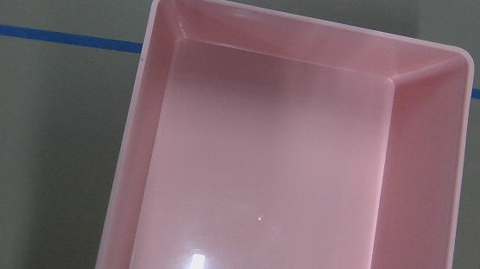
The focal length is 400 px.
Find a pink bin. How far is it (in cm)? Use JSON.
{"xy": [291, 159], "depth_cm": 38.2}
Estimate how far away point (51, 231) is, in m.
0.36
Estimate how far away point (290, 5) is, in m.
0.40
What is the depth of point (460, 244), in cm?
38.9
